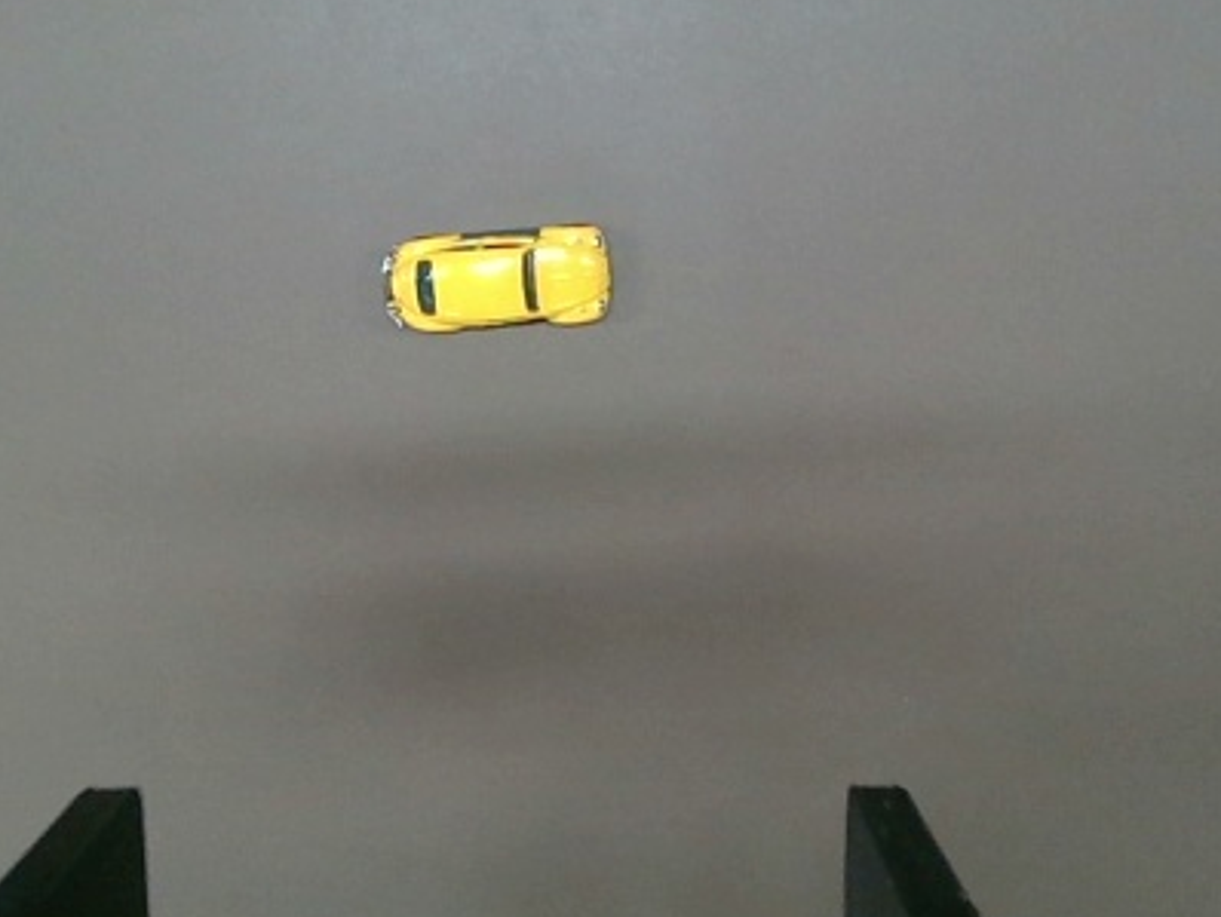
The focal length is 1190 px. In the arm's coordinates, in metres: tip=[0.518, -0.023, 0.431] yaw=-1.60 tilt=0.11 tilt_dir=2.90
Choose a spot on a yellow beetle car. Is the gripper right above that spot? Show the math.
Yellow beetle car: at (547, 274)
Going straight down, the gripper lands at: (572, 315)
Error right in the image ~ -0.012 m
Error up in the image ~ 0.021 m
Image right, in the arm's axes = (cos(yaw), sin(yaw)) = (cos(-1.60), sin(-1.60)) = (-0.029, -1.000)
Image up, in the arm's axes = (-sin(yaw), cos(yaw)) = (1.000, -0.029)
Move = error right * image right + error up * image up = -0.012 * (-0.029, -1.000) + 0.021 * (1.000, -0.029) = (0.021, 0.011) m
Target = tip + move = (0.518, -0.023) + (0.021, 0.011) = (0.539, -0.012) m
Distance to move = sqrt(0.021**2 + 0.011**2) = 0.024 m
Lined up (within 0.02 m)? 0.024 >= 0.02, so no
